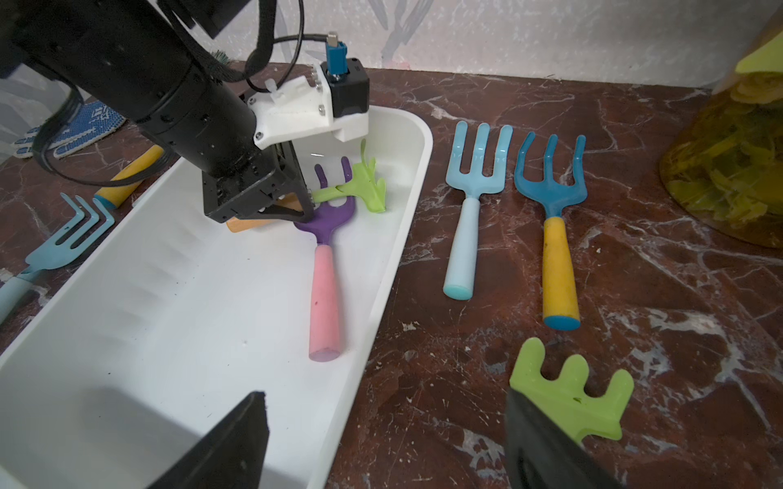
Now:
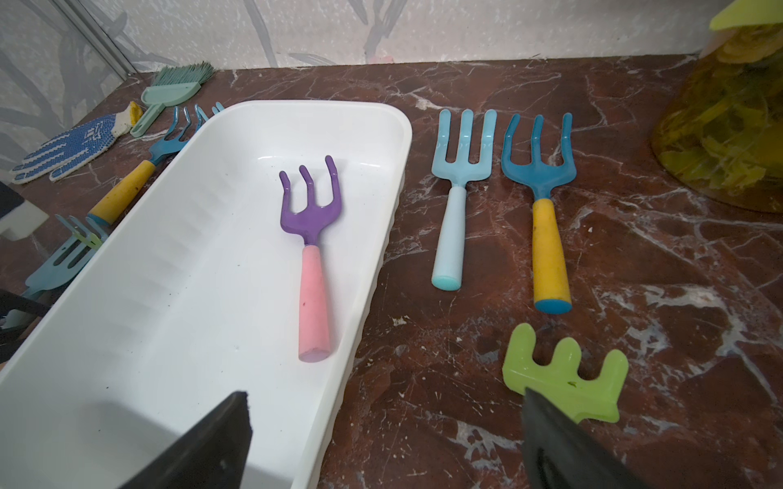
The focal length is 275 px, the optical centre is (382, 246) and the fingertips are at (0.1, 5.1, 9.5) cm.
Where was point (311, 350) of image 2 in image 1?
[322, 350]
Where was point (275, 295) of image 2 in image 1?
[285, 292]
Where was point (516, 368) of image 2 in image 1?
[524, 381]
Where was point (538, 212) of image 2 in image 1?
[550, 230]
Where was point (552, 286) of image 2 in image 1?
[562, 303]
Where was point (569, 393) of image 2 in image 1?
[575, 409]
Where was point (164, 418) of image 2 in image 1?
[167, 408]
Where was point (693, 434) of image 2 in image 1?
[691, 456]
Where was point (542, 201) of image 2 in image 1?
[554, 219]
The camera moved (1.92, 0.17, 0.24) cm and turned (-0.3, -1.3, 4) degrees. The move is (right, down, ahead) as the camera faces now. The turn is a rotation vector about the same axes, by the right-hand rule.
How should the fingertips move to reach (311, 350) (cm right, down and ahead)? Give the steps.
In image 1: (322, 350)
Lens distortion: small
Without the rotation = (322, 350) rotated by (0.3, 1.3, -4) degrees = (336, 352)
Shift in x = 336 - 311 = 25 px
Pixels from centre = 336 - 382 = -46 px
Depth = (focal length × move right - pixels from centre × move ahead) / shift = (275 × 1.92 - (-46) × 0.24) / 25 = (528 - (-11.04)) / 25 = 539.04 / 25 = 21.6 cm
Right of the camera ≈ -5.6 cm
Down from the camera ≈ 7.6 cm
From the fingertips = (right, down, depth) - fingertips = (-5.6, 7.6, 21.6) - (0.1, 5.1, 9.5) = (-5.7, 2.5, 12.1) cm
Would the fingertips close on that exact spot? no
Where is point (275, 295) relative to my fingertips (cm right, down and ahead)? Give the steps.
In image 1: (285, 292)
Lens distortion: small
Without the rotation = (285, 292) rotated by (0.3, 1.3, -4) degrees = (295, 297)
Shift in x = 295 - 275 = 20 px
Pixels from centre = 295 - 382 = -87 px
Depth = (focal length × move right - pixels from centre × move ahead) / shift = (275 × 1.92 - (-87) × 0.24) / 20 = (528 - (-20.88)) / 20 = 548.88 / 20 = 27.4 cm
Right of the camera ≈ -10.7 cm
Down from the camera ≈ 4.6 cm
From the fingertips = (right, down, depth) - fingertips = (-10.7, 4.6, 27.4) - (0.1, 5.1, 9.5) = (-10.8, -0.5, 17.9) cm
Would the fingertips close on that exact spot? no
